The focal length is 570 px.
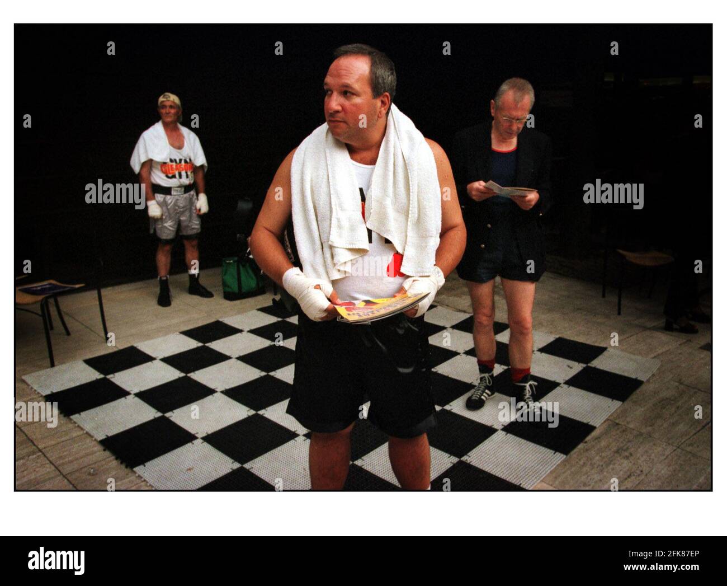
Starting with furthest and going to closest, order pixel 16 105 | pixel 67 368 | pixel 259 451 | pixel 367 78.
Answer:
pixel 16 105, pixel 67 368, pixel 259 451, pixel 367 78

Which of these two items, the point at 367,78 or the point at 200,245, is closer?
the point at 367,78

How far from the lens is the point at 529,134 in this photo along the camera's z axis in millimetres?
2430

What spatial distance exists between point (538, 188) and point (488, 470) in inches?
46.6

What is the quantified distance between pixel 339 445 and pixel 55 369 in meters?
2.23

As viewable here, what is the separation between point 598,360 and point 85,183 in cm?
393

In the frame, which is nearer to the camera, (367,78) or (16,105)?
(367,78)

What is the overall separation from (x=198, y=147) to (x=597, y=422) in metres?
3.35

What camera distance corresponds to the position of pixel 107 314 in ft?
13.5

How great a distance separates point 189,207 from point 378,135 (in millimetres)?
3181

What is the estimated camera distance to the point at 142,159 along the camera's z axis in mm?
4090

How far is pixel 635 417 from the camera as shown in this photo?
103 inches

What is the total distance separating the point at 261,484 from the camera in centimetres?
220

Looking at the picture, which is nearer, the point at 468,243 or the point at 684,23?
the point at 684,23

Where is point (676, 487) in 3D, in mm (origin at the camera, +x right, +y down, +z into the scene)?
(1161, 719, 2125)

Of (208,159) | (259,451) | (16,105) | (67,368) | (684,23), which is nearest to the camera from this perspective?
(684,23)

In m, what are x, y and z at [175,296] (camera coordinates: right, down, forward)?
(-1.48, 0.03, 4.50)

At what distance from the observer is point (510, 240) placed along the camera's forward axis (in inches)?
96.5

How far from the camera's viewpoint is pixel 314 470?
1.77m

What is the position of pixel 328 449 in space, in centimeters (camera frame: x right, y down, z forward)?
(-11, 47, 173)

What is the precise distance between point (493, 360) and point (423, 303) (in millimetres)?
1381

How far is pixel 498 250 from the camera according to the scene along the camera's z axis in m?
2.45

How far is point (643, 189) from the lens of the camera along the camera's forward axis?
201 inches
